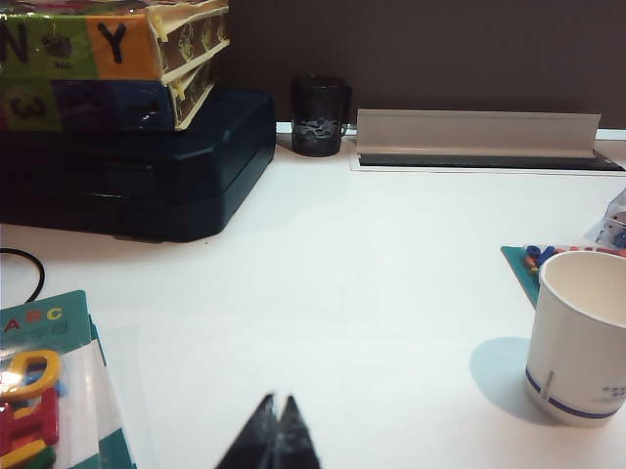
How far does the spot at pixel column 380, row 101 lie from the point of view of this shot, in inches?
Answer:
27 in
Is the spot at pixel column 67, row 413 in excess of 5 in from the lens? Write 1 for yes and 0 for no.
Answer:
1
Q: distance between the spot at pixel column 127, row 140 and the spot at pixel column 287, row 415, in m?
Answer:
0.29 m
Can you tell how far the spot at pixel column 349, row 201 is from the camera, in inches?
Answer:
21 in
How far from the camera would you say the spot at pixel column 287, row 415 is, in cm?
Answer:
27 cm
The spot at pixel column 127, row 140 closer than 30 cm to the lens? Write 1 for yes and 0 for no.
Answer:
0
